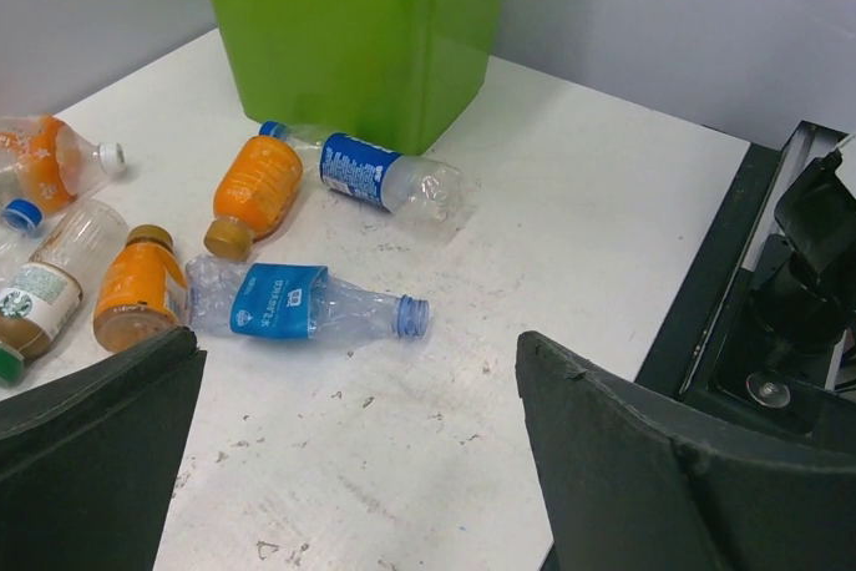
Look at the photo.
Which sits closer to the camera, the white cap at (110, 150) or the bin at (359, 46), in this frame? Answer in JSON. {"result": "bin"}
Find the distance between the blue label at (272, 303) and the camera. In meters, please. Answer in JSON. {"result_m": 0.427}
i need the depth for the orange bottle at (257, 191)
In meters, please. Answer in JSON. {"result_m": 0.481}
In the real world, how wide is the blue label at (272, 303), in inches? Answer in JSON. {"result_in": 2.4}
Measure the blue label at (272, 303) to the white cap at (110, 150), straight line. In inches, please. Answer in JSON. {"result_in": 10.6}
